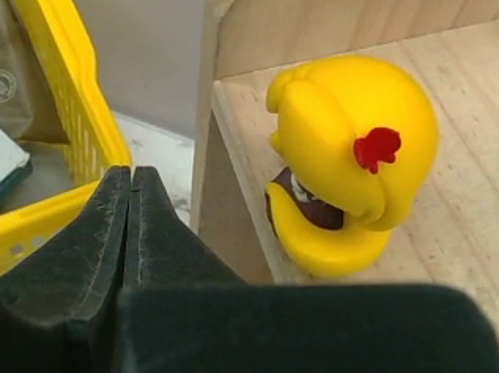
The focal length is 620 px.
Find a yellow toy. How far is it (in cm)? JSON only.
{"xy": [354, 139], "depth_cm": 11.7}
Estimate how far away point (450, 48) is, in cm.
19.7
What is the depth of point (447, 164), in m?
0.173
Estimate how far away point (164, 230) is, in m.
0.101
